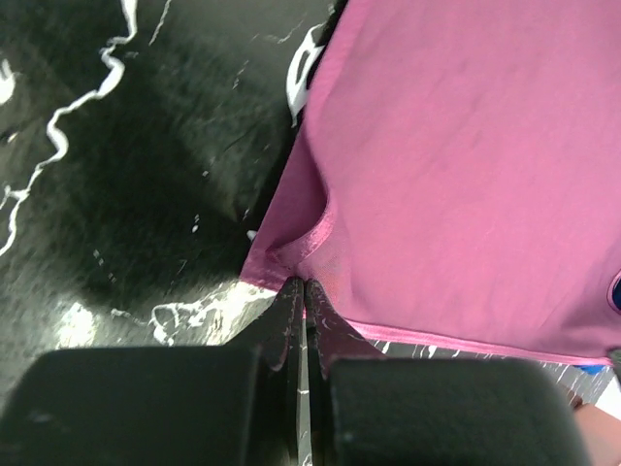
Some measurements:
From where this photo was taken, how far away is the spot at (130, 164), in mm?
110 mm

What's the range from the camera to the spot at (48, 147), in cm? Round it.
10 cm

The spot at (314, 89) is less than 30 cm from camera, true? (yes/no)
yes

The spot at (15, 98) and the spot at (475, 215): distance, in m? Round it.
0.21 m

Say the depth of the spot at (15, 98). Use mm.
90 mm

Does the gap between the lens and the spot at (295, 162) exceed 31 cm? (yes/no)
no

